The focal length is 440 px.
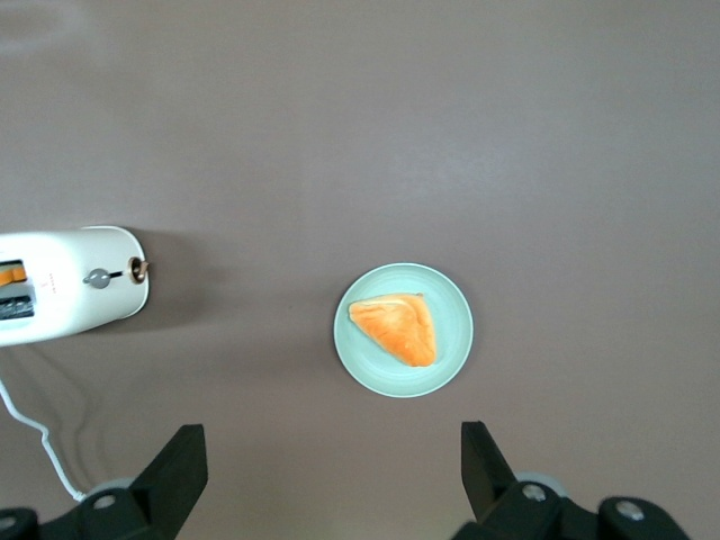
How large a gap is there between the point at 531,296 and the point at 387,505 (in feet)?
1.307

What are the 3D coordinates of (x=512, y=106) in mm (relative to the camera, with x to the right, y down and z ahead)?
(209, -234, 611)

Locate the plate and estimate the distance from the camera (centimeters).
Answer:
(450, 295), 63.4 centimeters

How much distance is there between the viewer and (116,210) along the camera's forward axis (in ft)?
2.101

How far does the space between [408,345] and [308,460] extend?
252 millimetres

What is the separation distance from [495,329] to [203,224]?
0.462 metres

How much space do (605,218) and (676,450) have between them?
38.0 cm

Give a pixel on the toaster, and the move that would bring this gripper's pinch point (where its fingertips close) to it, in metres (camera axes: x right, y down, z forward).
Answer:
(74,304), offset (-0.326, -0.015, 0.343)

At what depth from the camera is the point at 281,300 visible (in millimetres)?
650

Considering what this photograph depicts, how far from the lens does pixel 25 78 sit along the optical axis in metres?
0.622

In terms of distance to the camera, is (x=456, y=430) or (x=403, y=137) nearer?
(x=403, y=137)

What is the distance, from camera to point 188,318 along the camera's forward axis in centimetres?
65.7

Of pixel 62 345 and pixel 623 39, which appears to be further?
pixel 62 345

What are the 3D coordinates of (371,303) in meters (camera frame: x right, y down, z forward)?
(0.010, 0.046, 0.626)

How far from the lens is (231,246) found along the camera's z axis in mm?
643

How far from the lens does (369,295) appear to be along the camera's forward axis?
2.092ft

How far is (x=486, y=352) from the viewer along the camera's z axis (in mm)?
652

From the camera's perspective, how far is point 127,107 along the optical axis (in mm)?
623
